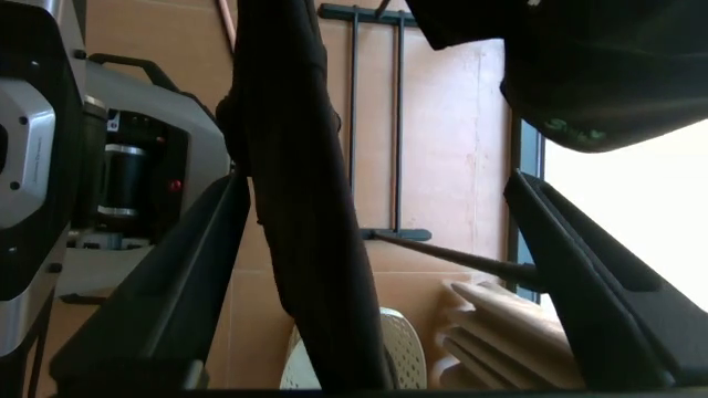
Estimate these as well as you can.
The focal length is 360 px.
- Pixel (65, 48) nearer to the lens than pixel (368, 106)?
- Yep.
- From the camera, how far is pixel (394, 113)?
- Around 120 cm.
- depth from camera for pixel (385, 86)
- It's 119 cm away.
